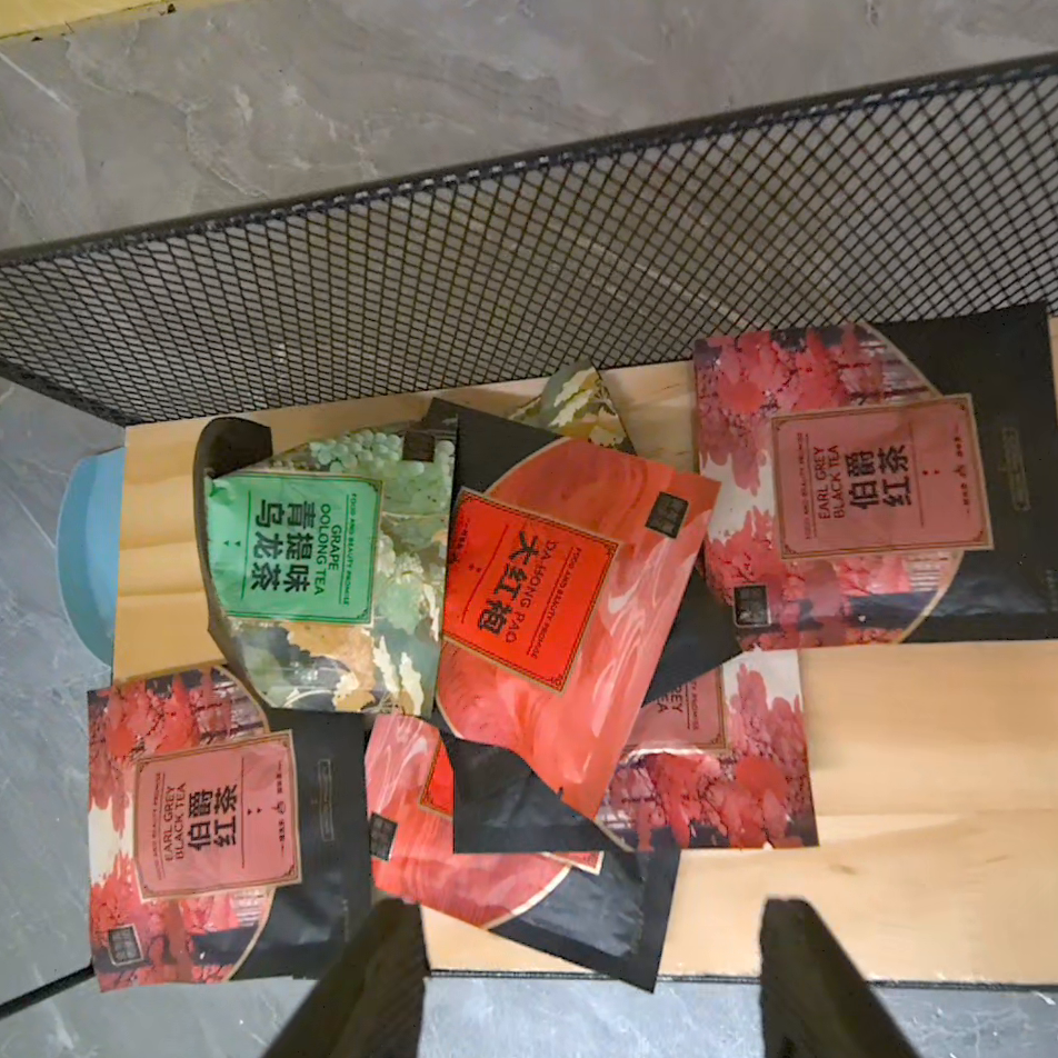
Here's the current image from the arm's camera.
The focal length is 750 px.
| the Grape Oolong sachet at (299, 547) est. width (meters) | 0.066 |
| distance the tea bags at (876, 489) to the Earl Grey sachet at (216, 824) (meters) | 0.202 |
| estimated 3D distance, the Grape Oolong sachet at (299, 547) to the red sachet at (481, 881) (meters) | 0.097 |
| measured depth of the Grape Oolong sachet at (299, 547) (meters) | 0.205 |
